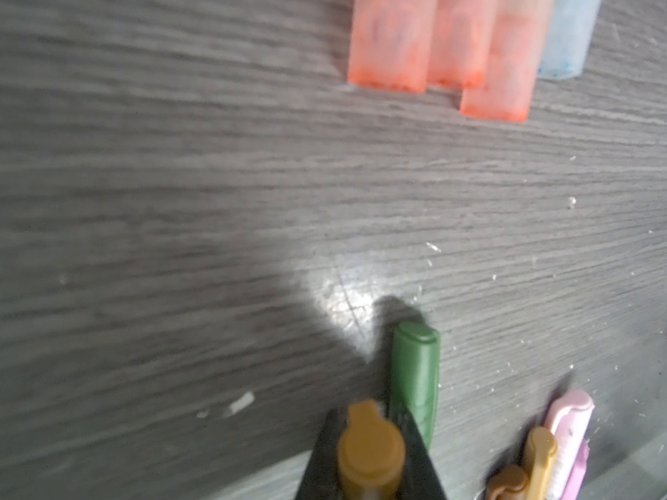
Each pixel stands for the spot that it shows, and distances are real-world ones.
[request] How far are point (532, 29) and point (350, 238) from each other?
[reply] 0.057 m
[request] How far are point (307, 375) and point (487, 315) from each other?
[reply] 0.064 m
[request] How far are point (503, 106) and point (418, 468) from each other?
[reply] 0.076 m
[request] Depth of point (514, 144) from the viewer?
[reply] 0.090 m
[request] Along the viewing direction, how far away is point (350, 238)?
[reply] 0.081 m
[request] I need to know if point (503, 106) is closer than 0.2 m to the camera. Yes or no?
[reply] yes
